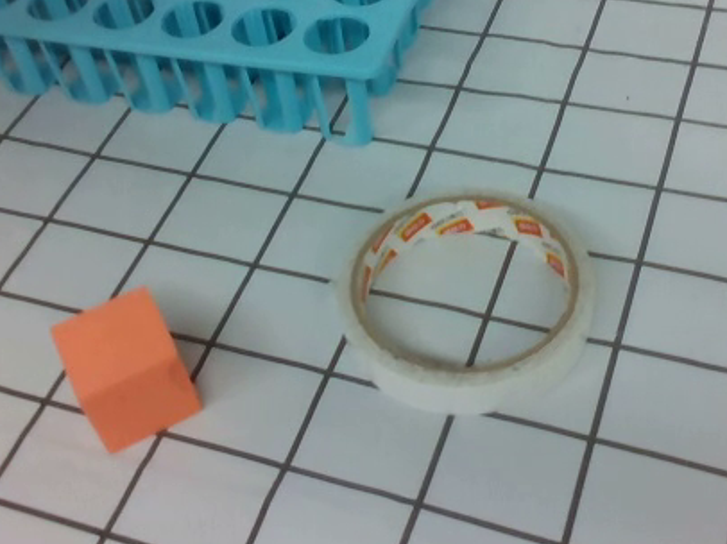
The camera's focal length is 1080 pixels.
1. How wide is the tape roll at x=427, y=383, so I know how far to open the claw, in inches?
I'd estimate 3.6 in.
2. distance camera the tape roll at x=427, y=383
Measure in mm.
370 mm from the camera.
